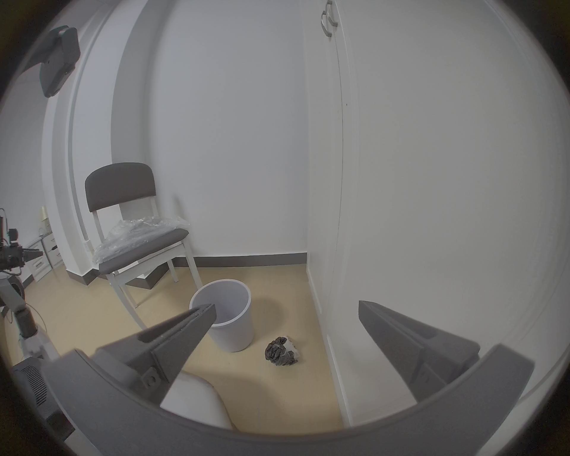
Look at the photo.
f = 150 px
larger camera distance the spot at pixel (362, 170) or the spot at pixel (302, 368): The spot at pixel (302, 368)
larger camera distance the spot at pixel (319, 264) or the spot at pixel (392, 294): The spot at pixel (319, 264)
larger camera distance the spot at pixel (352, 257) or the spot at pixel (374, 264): The spot at pixel (352, 257)
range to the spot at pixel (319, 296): 573 millimeters
